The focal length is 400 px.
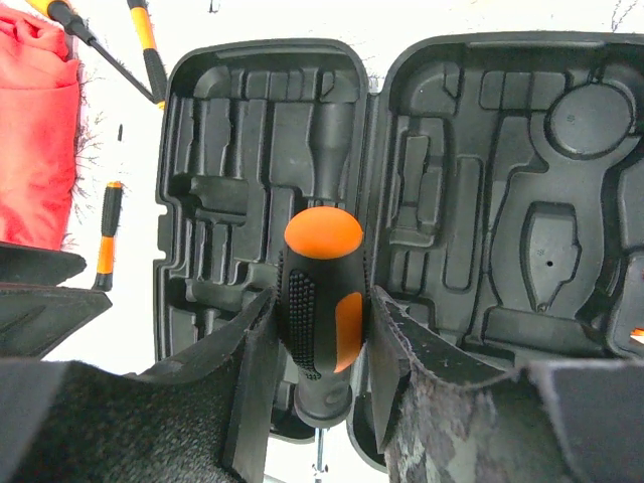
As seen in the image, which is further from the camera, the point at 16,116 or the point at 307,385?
the point at 16,116

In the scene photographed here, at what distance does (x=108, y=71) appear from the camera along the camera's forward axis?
324mm

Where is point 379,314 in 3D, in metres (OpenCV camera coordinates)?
(0.015, 0.019, 0.111)

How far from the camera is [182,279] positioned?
297 millimetres

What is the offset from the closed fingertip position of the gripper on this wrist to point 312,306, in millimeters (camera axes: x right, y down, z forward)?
(-3, -1, -32)

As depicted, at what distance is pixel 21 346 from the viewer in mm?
217

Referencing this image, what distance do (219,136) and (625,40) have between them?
23.0 cm

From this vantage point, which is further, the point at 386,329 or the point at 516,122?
the point at 516,122

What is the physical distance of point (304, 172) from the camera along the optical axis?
0.251 meters

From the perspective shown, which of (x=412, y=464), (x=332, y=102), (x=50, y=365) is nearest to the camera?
(x=50, y=365)

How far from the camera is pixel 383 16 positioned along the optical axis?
0.246m

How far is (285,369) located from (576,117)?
232 mm

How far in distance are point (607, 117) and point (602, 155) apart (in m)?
0.019

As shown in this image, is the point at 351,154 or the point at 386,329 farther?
the point at 351,154

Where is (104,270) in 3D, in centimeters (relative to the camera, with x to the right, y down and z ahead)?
(-19.0, 2.1, 33.5)

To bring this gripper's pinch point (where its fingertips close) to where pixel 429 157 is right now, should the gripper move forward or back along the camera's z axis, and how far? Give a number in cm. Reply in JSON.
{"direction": "forward", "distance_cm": 7.2}

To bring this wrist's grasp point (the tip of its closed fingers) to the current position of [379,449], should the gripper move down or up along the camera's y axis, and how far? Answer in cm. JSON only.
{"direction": "down", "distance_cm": 3.8}

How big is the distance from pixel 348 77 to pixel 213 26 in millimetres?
119

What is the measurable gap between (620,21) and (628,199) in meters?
0.097

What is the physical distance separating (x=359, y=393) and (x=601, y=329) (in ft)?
0.448

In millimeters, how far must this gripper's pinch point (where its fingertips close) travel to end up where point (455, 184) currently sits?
114

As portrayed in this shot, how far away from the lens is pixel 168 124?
27.1 centimetres

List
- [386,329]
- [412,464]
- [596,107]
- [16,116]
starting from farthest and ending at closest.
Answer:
[16,116] > [596,107] > [386,329] > [412,464]

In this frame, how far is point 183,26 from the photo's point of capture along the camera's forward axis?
0.970 feet

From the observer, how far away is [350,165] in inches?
9.08

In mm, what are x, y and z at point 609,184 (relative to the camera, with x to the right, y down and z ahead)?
(145, -31, 199)

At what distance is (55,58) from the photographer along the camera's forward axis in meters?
0.309
